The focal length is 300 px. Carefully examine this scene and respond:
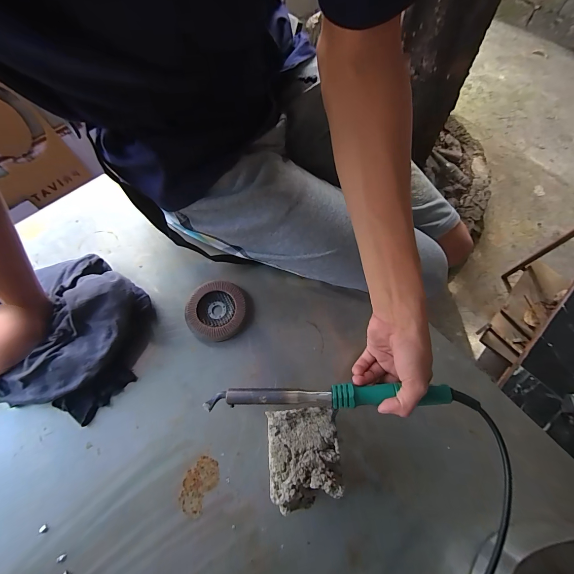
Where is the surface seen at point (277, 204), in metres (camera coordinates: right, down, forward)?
(-0.012, -0.103, 0.367)

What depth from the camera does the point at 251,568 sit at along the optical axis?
336 millimetres

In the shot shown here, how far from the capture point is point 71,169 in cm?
114.7

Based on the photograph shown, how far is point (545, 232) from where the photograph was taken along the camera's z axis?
141.2cm

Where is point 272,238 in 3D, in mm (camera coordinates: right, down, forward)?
(-19, -64, 392)

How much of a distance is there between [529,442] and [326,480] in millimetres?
280

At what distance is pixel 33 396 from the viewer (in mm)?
382

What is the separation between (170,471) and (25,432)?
206mm

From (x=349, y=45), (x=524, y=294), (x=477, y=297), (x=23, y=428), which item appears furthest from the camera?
(x=477, y=297)

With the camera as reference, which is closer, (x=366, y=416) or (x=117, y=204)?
(x=366, y=416)

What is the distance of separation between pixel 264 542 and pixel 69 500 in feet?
0.812

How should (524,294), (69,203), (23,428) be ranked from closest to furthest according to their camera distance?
(23,428) → (69,203) → (524,294)

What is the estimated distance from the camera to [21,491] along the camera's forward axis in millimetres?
375

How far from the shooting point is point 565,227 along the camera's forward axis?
1.426 metres

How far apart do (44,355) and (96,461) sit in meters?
0.153

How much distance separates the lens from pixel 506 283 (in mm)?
1286

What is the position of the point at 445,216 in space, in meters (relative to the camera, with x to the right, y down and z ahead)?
(0.248, -0.111, 0.464)

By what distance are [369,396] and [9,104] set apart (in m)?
1.313

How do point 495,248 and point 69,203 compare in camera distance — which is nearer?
point 69,203

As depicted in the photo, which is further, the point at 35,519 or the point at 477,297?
the point at 477,297

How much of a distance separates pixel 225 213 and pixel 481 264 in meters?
1.348

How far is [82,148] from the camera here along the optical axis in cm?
110.1

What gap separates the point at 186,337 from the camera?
1.452ft
